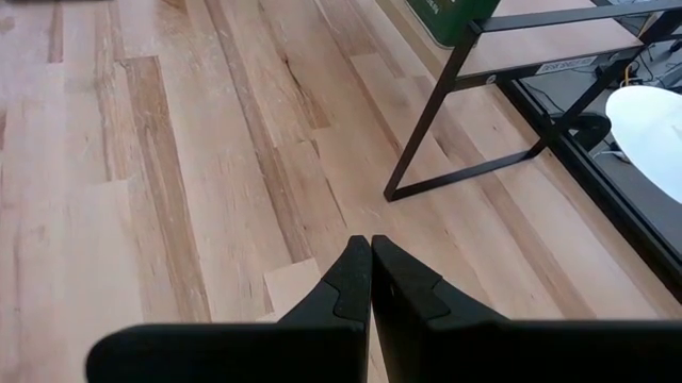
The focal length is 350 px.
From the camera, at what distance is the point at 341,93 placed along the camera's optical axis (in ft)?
1.33

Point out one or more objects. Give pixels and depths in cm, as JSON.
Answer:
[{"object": "shelf", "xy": [429, 111], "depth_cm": 23.8}]

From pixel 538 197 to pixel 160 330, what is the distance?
0.41 m

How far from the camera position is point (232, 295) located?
26.4 centimetres

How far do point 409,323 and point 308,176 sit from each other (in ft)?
0.90

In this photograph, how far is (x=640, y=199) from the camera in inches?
14.72

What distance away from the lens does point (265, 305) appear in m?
0.26

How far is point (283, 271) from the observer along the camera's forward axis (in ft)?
0.92

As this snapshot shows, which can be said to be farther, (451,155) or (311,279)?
(451,155)

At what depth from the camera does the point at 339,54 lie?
1.451 ft

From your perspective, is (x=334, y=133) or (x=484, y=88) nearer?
(x=334, y=133)

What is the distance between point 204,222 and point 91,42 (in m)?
0.27

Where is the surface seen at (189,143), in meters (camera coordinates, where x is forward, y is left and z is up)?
(0.331, 0.143, 0.047)

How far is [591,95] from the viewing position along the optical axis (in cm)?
33.0

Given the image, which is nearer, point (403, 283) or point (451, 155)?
point (403, 283)

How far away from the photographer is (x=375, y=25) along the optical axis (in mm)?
492

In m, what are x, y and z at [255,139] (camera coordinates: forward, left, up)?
(0.347, 0.083, 0.052)

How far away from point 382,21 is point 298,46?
0.14m
